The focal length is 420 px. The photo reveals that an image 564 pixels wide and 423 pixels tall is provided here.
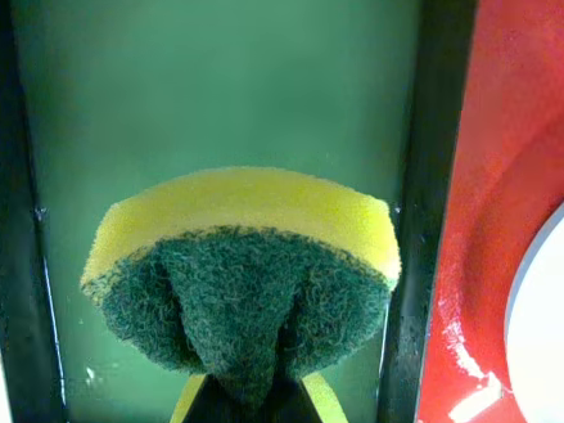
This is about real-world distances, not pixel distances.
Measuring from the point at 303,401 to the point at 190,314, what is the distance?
2.4 cm

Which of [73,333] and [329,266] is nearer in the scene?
[329,266]

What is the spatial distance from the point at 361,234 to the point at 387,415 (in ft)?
0.592

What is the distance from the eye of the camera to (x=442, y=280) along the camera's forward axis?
208 millimetres

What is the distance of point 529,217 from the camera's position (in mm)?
199

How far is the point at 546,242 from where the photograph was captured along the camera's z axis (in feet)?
0.648

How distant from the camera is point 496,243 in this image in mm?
203

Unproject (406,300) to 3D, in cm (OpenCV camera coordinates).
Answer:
(5.6, 4.0, 19.2)

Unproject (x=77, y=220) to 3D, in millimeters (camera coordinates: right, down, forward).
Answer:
(-103, 5, 203)

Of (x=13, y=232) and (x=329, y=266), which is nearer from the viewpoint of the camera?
(x=329, y=266)

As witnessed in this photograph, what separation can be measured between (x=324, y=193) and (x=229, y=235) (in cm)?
1.9

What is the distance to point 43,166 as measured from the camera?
0.196 metres

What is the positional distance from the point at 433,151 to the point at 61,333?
0.207 m

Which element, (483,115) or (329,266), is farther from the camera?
(483,115)

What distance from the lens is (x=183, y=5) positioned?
0.177 metres

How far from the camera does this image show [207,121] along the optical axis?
190 millimetres

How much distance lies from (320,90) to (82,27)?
0.357 feet

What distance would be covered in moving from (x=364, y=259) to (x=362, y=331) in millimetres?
17

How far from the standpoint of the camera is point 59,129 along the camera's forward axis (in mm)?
191

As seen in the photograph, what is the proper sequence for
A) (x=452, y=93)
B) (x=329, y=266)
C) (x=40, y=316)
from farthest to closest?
1. (x=40, y=316)
2. (x=452, y=93)
3. (x=329, y=266)

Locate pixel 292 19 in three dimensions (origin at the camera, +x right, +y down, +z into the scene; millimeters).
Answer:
(4, -81, 179)

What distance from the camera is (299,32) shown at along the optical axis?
18.0cm

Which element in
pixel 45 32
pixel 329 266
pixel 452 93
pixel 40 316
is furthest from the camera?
pixel 40 316
